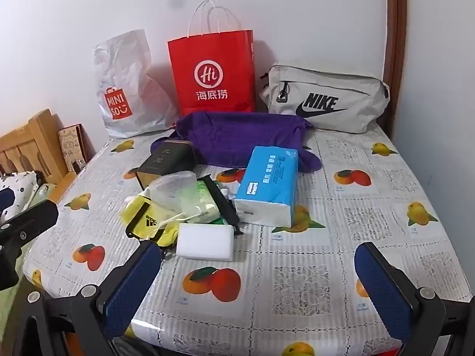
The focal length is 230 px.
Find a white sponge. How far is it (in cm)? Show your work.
Pixel: (198, 240)
Edges: (203, 259), (206, 223)
Size in pixels = sqrt((206 - 203)**2 + (259 - 223)**2) = 36 px
Actual size ~ 5.2 cm
Distance from the camera = focal length * actual size / size in pixels = 230 * 5.2 / 36 = 33.2 cm
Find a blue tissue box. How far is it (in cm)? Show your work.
Pixel: (264, 200)
Edges: (241, 181), (295, 189)
Size in pixels = sqrt((295 - 241)**2 + (189 - 181)**2) = 55 px
Actual size ~ 8.9 cm
Distance from the camera = focal length * actual size / size in pixels = 230 * 8.9 / 55 = 37.2 cm
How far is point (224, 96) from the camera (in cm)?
63.2
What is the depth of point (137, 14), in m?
0.549
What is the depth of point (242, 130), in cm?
62.5
